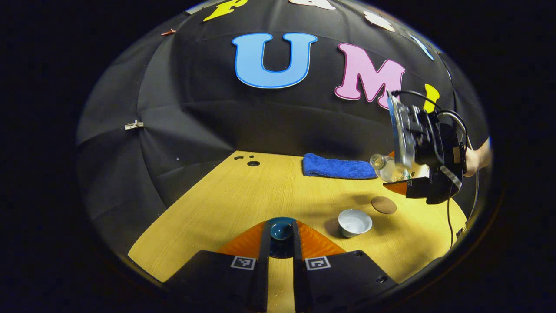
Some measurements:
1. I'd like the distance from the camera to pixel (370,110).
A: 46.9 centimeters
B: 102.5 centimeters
A
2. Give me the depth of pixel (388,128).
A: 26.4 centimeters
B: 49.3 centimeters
B
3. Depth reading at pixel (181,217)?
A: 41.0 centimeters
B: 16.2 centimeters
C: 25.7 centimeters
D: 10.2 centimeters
C
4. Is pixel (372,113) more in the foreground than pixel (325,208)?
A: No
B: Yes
A
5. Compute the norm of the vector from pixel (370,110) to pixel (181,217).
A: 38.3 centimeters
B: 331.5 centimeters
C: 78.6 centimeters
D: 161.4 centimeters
C
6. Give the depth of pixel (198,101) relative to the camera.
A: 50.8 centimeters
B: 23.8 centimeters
A
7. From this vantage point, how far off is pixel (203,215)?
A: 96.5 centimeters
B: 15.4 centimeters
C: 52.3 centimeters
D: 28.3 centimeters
D
